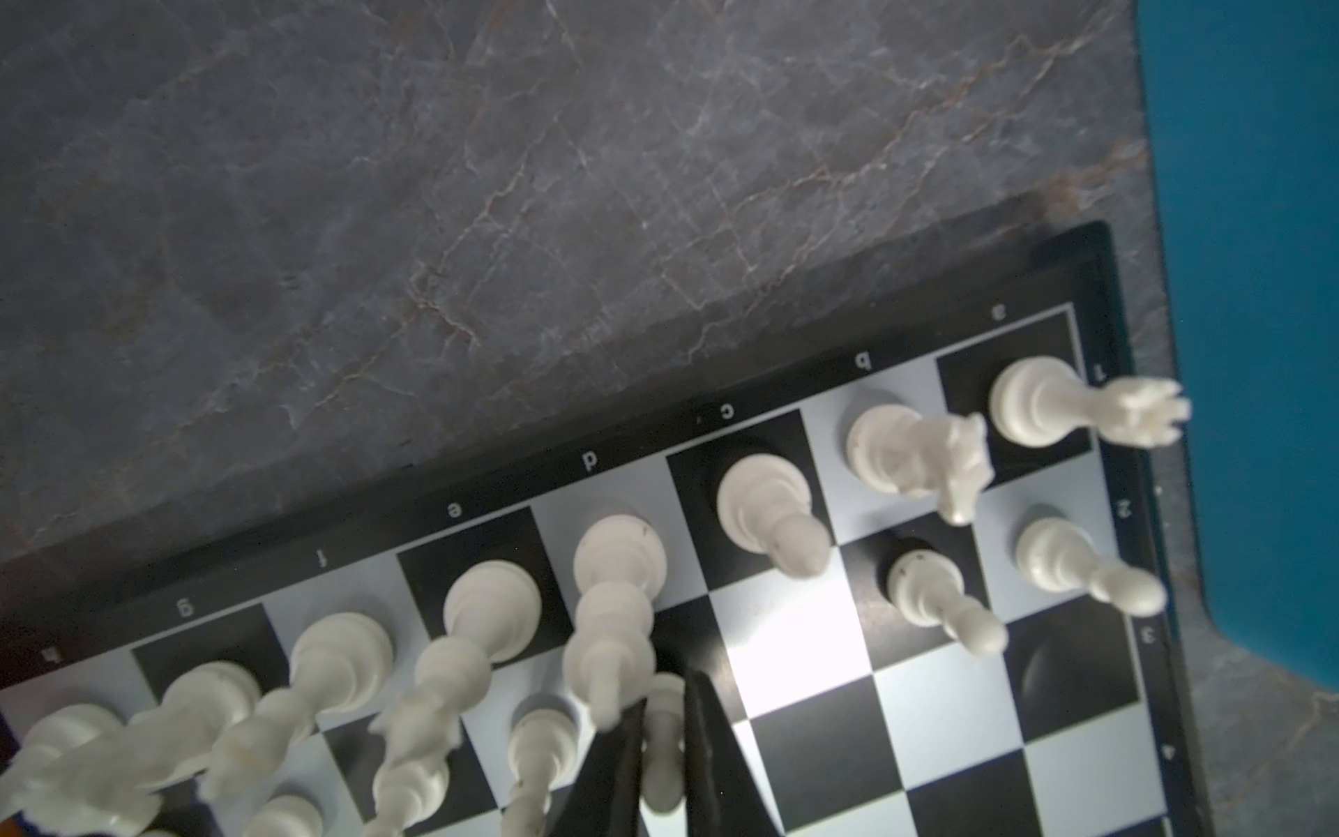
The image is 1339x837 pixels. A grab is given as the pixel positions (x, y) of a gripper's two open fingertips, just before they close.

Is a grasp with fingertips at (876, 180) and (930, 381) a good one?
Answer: No

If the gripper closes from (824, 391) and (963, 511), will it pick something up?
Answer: Yes

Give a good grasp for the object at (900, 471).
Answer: [[881, 549], [893, 338]]

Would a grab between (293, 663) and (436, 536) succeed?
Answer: No

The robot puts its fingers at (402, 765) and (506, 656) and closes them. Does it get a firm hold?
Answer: No

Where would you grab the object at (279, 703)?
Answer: [[225, 574], [439, 761]]

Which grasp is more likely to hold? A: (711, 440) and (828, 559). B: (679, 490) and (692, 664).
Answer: A

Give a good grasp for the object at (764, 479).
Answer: [[693, 564], [830, 439]]

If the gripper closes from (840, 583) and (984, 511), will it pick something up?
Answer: No

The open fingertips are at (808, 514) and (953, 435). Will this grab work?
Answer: No

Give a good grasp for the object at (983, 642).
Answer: [[879, 656], [973, 525]]

